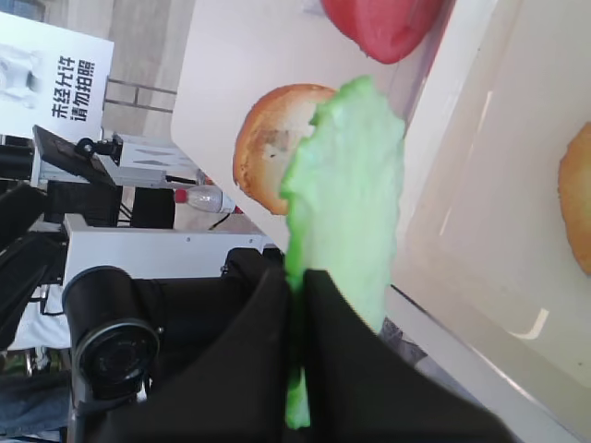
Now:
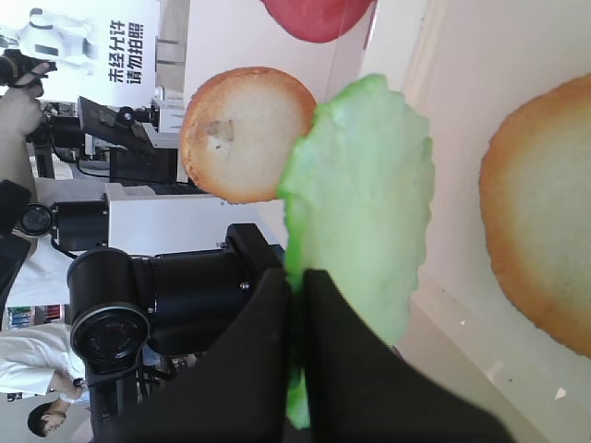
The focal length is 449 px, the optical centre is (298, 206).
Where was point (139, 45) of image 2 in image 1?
[88, 83]
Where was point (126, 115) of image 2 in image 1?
[87, 147]
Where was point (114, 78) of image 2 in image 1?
[57, 114]
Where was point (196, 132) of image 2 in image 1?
[256, 139]
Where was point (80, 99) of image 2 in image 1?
[36, 128]
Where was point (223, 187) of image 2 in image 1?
[268, 196]
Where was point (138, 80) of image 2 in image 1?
[84, 118]
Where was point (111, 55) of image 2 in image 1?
[56, 91]
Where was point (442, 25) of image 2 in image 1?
[500, 55]
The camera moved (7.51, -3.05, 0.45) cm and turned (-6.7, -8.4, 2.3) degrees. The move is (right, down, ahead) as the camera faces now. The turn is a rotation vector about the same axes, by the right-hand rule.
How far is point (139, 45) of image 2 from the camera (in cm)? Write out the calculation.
In image 1: (88, 83)
Lens distortion: small
Corrected for the turn = (88, 83) rotated by (6.7, 8.4, -2.3) degrees = (152, 40)
Parallax in x = 152 - 139 = 13 px
Pixels from centre = 152 - 298 = -146 px
Depth = (focal length * move right - pixels from centre * move ahead) / parallax = (449 * 7.51 - (-146) * 0.45) / 13 = (3371.99 - (-65.7)) / 13 = 3437.69 / 13 = 264.4 cm
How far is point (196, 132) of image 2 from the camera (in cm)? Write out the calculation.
In image 1: (256, 139)
Lens distortion: small
Corrected for the turn = (256, 139) rotated by (6.7, 8.4, -2.3) degrees = (318, 85)
Parallax in x = 318 - 196 = 122 px
Pixels from centre = 318 - 298 = 20 px
Depth = (focal length * move right - pixels from centre * move ahead) / parallax = (449 * 7.51 - 20 * 0.45) / 122 = (3371.99 - 9) / 122 = 3362.99 / 122 = 27.6 cm
